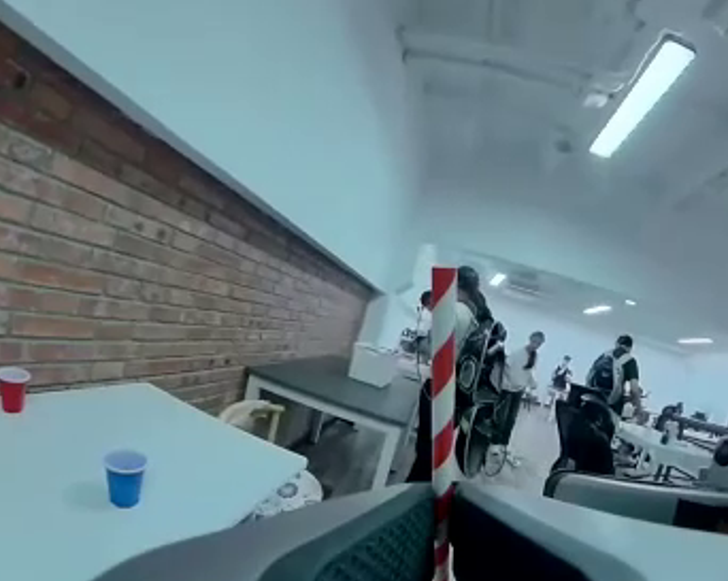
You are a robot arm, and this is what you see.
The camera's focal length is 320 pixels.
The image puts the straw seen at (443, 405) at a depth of 0.3 ft.
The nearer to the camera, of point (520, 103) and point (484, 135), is point (520, 103).
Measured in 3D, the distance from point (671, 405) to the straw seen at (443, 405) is 16.7 ft.
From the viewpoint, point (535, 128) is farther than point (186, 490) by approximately 6.6 ft.
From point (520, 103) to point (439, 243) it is 5.4 ft.
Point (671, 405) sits 9.5 ft from the camera.
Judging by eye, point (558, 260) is 10.3 ft from the camera.
